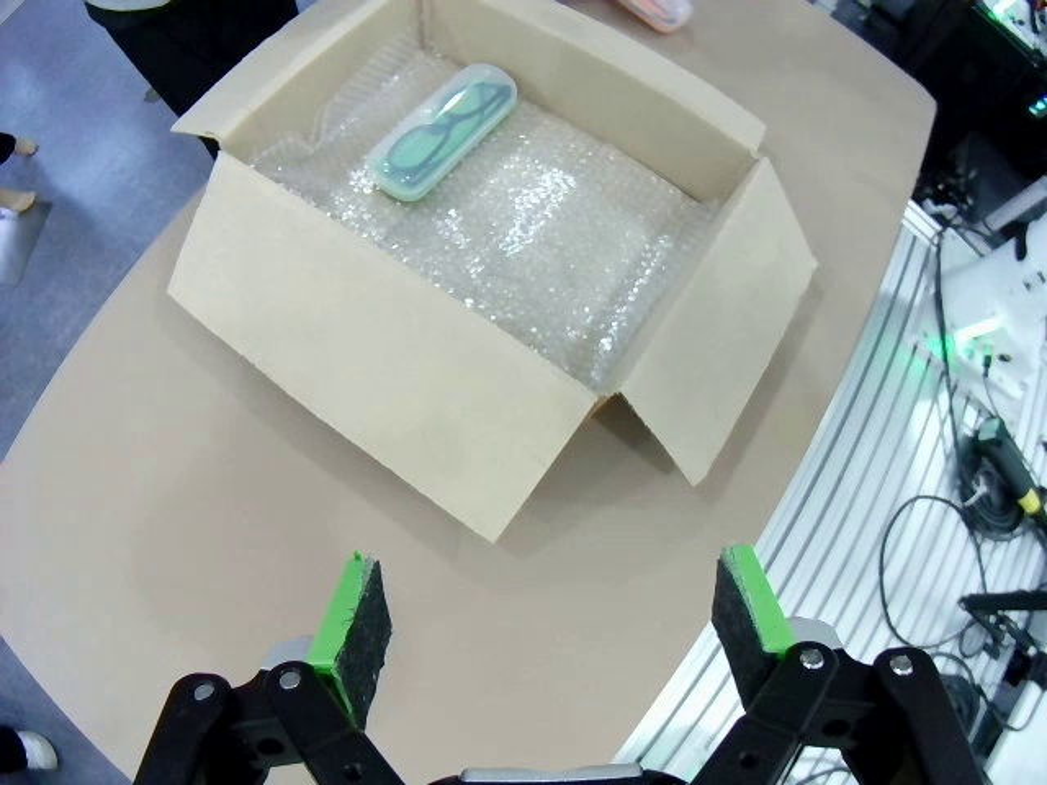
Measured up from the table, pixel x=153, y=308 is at 0.0 centimeters.
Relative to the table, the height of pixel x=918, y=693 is 37.1 centimeters.
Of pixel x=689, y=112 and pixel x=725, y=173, pixel x=725, y=173 is lower.
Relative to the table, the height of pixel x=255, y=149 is 6.0 centimeters.
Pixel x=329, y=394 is 4.4 centimeters above the table.
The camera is 45.5 centimeters above the table.
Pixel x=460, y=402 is 7.3 centimeters above the table.
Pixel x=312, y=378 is 4.6 centimeters above the table.
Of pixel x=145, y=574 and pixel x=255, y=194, pixel x=255, y=194 is higher.
